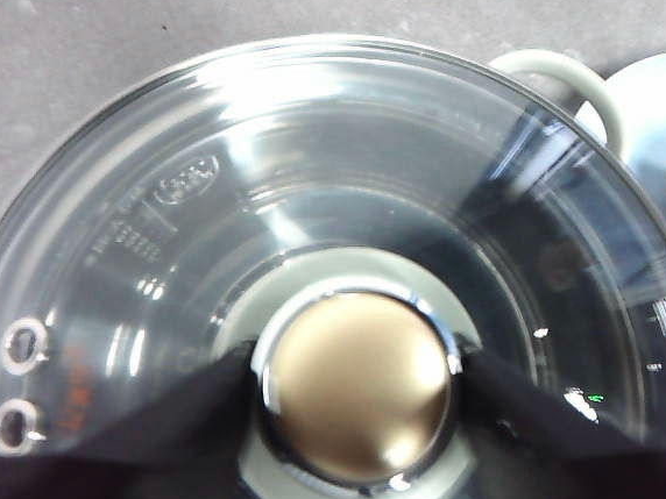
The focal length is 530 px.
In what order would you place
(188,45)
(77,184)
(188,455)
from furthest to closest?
1. (188,45)
2. (77,184)
3. (188,455)

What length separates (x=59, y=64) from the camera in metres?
0.35

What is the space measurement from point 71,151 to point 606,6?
369mm

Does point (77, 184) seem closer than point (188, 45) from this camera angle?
Yes

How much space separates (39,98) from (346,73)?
0.27 meters

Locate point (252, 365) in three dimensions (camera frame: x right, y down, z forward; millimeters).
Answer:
(-18, 26, 118)

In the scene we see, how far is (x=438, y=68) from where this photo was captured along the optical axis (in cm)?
15.4

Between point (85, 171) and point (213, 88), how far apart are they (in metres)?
0.04

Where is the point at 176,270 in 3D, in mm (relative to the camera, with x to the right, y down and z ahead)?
(-46, 6, 157)

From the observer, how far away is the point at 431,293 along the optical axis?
119 millimetres

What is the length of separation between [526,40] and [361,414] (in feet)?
1.11

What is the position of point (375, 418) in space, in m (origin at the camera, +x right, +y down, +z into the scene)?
(0.008, 0.031, 0.097)

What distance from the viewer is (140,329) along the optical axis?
149 millimetres

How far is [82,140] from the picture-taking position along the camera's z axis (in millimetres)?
148

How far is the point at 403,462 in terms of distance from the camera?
9.7 cm

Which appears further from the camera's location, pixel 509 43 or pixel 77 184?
pixel 509 43

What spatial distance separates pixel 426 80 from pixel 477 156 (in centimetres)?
2.8

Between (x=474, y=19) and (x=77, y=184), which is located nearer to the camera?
(x=77, y=184)

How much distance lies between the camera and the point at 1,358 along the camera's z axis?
0.439 ft

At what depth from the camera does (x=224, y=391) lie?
0.342 ft

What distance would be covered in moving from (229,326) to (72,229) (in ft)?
0.18

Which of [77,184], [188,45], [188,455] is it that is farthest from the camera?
[188,45]

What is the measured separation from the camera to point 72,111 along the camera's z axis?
34.1 cm
